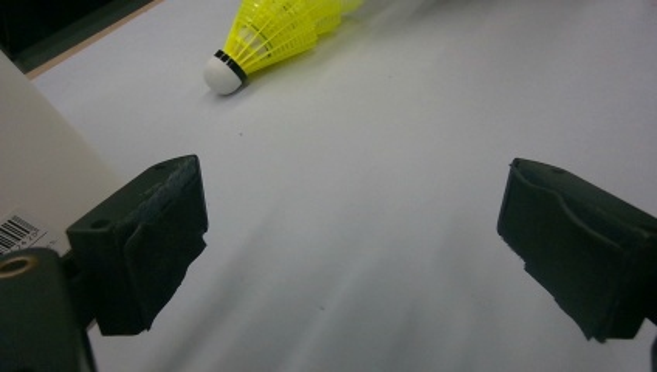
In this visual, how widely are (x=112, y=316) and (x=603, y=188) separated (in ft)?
0.596

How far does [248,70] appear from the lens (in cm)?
24.4

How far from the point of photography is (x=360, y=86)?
228 mm

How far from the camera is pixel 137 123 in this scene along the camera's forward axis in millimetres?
253

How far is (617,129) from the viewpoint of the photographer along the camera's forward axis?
0.532ft

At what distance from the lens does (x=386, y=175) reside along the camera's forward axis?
6.78 inches

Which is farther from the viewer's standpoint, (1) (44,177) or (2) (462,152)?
(2) (462,152)

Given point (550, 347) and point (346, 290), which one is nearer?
point (550, 347)

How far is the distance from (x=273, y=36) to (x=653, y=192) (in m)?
0.232

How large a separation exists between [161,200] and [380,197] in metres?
0.108

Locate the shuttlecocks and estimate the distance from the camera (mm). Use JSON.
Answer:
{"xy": [267, 36], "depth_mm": 241}

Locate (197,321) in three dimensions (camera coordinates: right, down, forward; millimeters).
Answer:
(-55, 57, 141)

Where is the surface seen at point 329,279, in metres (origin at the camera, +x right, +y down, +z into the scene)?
(0.000, 0.039, 0.142)

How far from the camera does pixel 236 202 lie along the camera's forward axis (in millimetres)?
181

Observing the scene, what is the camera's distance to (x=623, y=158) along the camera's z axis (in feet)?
0.496

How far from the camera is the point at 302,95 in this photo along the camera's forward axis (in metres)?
0.234

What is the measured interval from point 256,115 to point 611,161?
0.198 m

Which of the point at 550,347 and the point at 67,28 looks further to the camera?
the point at 67,28
